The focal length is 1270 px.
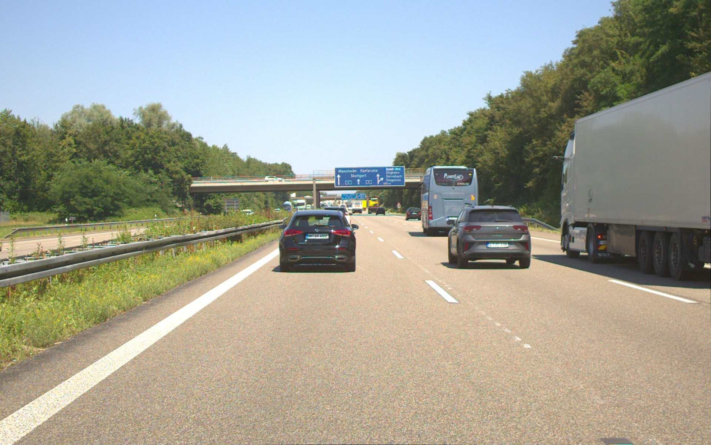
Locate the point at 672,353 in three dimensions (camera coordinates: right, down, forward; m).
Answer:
(3.35, 1.42, 13.31)

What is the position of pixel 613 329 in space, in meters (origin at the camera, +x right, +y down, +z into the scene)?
(3.27, 1.39, 15.93)

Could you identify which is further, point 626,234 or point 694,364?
point 626,234

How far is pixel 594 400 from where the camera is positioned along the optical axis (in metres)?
10.1

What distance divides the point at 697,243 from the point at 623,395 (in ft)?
51.5

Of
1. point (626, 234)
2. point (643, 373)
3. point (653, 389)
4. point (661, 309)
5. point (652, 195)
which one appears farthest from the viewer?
point (626, 234)

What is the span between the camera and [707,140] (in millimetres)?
24123

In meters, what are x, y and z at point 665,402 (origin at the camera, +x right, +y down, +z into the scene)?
(2.47, 1.44, 10.03)

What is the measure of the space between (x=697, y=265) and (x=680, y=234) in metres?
1.52

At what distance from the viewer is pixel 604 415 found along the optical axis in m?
9.40

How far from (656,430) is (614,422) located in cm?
32

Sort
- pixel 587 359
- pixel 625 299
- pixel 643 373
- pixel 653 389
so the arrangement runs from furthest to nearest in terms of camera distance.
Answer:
pixel 625 299
pixel 587 359
pixel 643 373
pixel 653 389

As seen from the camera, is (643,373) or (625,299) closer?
(643,373)

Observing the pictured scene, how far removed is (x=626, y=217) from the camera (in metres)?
31.2

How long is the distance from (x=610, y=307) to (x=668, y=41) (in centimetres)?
4945

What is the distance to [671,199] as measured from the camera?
88.1 ft

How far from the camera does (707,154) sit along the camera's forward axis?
79.2 ft

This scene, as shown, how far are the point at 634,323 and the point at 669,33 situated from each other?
52246mm

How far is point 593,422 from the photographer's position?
9.12 meters

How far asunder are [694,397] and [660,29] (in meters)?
59.7

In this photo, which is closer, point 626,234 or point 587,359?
point 587,359

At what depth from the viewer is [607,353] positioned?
13.3 meters

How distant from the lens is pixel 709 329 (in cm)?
1566
